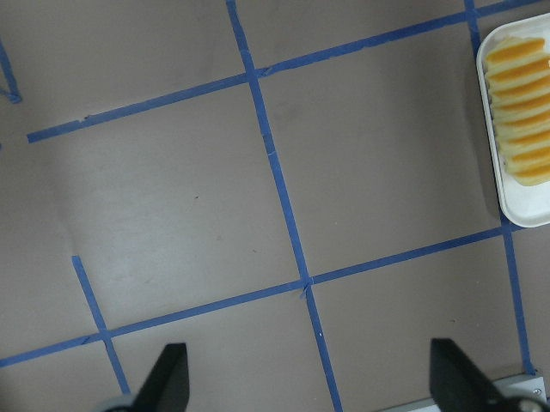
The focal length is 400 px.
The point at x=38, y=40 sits 0.404 metres from the camera.
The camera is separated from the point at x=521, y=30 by 0.413 metres.
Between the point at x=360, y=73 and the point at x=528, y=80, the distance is 0.160 metres.
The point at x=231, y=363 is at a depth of 0.477 metres.
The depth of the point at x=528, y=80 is 0.385 metres.
